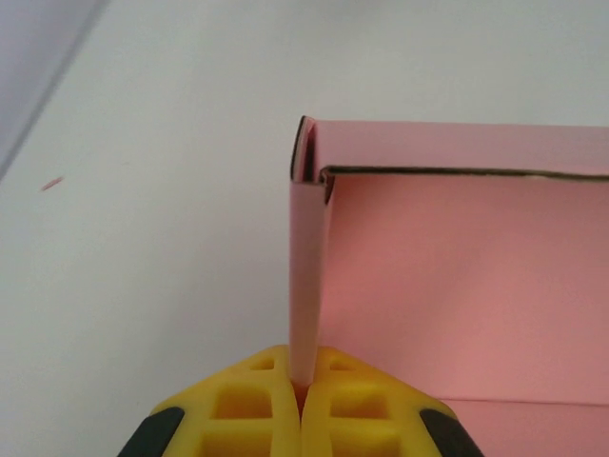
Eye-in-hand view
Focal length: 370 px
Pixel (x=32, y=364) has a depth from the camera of 33.8 cm.
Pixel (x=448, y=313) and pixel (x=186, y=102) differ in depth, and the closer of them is pixel (x=448, y=313).
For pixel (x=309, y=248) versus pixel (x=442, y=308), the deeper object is pixel (x=442, y=308).
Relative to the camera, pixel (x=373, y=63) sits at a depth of 32.6 cm.
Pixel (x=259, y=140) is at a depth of 33.8 cm.
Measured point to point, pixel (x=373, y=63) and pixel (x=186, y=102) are 18.9 cm apart.
